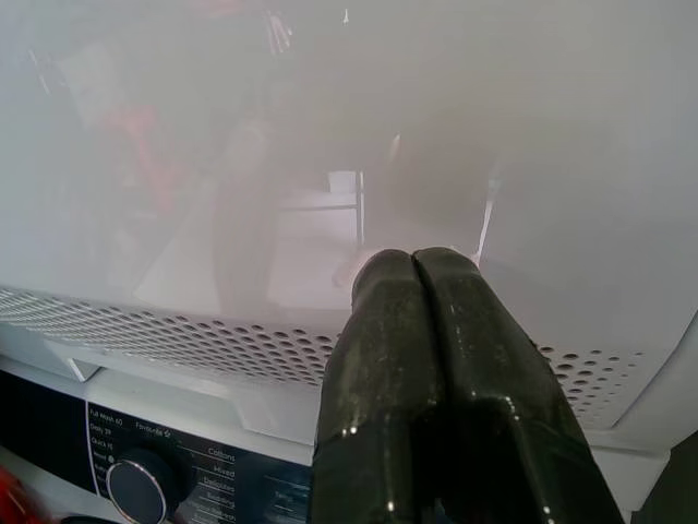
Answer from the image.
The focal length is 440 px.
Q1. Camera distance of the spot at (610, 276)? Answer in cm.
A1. 11.9 centimeters.

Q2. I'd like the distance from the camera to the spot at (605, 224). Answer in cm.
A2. 10.6 centimeters.

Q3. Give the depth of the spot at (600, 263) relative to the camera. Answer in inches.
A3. 4.6 inches.

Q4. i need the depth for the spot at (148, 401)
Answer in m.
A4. 0.281 meters.

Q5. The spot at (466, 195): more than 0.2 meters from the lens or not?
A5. Nope.

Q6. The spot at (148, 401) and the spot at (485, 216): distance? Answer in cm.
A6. 25.6 centimeters.

